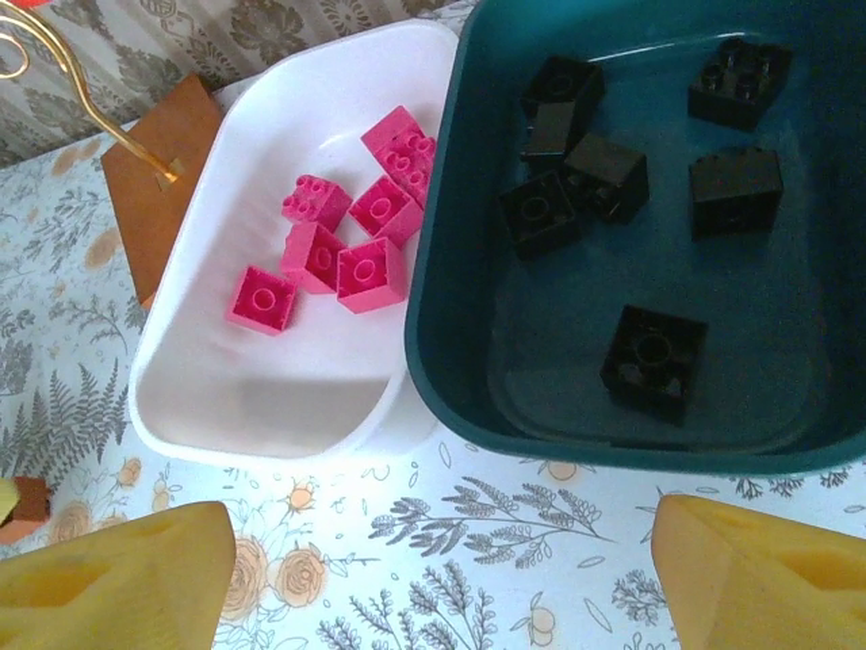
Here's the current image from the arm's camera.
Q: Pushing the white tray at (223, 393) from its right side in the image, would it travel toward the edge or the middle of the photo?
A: The edge.
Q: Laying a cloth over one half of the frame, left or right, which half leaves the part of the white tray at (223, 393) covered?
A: Left.
